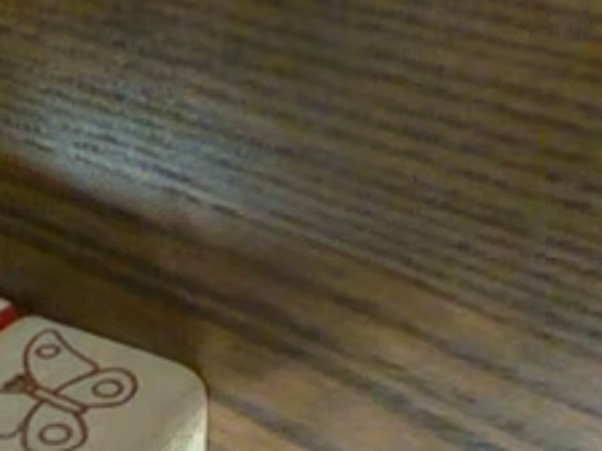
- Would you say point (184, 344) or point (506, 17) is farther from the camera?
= point (184, 344)
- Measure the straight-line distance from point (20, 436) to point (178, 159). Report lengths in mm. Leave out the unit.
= 36
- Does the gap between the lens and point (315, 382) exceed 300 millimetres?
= nope
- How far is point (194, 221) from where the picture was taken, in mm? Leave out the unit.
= 103
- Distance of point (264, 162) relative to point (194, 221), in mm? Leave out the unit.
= 12
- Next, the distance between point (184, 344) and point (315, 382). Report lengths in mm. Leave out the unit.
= 18
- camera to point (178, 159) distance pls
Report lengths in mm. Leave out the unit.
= 101
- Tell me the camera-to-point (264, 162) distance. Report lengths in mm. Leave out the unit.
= 97
